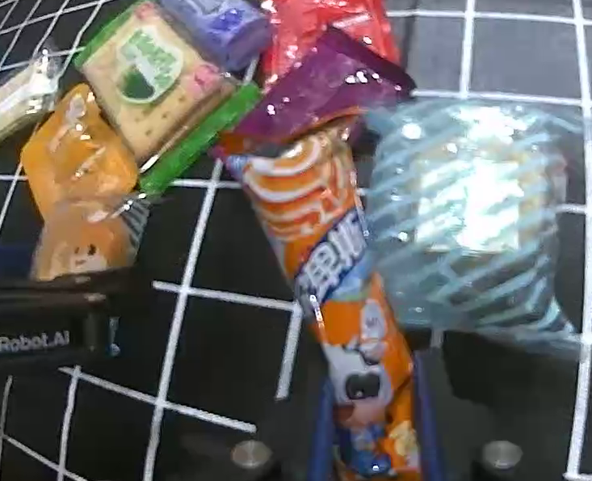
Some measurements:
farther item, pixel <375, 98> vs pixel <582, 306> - pixel <375, 98>
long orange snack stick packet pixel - <348, 299>
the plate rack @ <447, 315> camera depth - not visible
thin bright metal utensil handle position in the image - thin bright metal utensil handle not found
